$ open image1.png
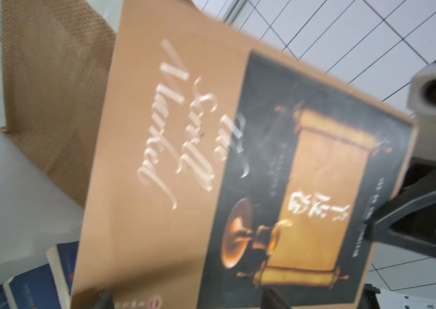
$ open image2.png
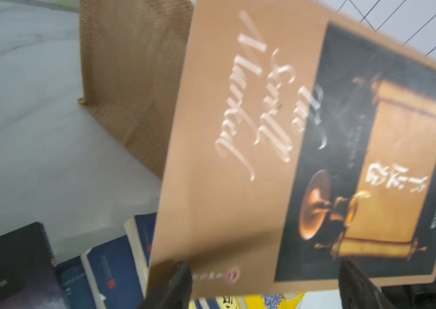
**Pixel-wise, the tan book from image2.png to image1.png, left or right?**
Left

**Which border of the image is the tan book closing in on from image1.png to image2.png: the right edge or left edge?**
Right edge

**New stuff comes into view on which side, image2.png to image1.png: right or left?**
Right

